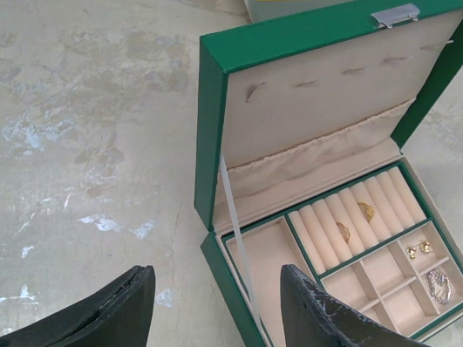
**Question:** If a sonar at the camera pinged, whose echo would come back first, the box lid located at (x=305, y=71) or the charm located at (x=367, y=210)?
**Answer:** the box lid

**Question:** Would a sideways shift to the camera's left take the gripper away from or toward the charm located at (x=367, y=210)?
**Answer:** away from

